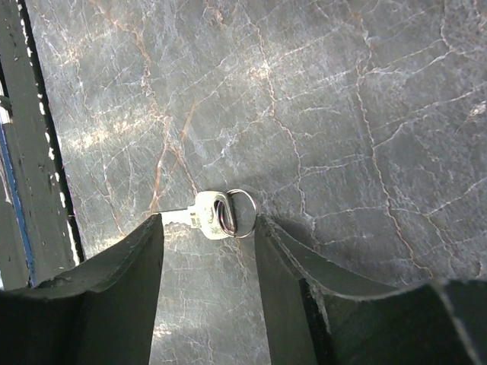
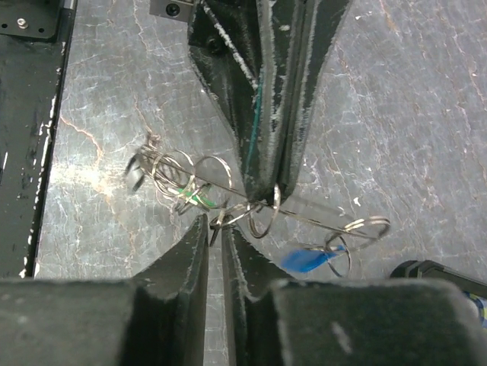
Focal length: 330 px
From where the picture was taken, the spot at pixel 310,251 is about 376mm away.
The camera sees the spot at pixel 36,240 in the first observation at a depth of 242mm.
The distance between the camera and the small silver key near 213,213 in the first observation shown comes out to 155mm.
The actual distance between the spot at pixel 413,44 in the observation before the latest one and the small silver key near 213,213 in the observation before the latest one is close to 102mm.
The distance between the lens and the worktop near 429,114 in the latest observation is 459mm.
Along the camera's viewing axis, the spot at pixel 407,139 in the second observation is 441mm out.
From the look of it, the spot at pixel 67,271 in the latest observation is 316mm from the camera.
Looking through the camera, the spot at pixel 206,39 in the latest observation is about 139mm away.
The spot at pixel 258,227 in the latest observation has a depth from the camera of 369mm.
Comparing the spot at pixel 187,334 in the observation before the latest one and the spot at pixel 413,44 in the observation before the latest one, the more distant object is the spot at pixel 187,334 in the observation before the latest one.
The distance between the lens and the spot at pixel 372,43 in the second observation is 470mm.
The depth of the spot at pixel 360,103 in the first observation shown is 130mm.
